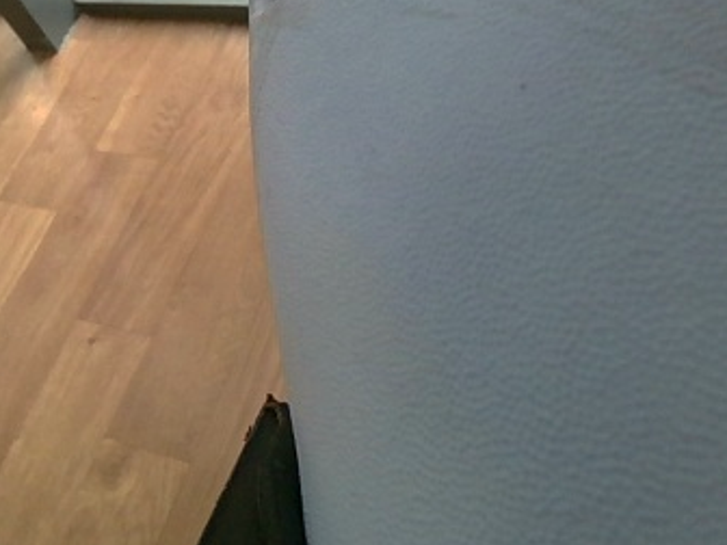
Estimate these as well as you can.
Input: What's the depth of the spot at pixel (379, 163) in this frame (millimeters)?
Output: Looks like 70 mm.
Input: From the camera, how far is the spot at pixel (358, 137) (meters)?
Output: Somewhere near 0.071 m.
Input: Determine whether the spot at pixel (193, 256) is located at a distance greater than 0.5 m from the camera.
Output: yes
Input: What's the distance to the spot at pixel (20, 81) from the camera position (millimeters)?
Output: I'd say 1148 mm.
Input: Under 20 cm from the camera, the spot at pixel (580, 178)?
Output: yes
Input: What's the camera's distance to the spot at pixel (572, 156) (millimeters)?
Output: Looks like 65 mm.
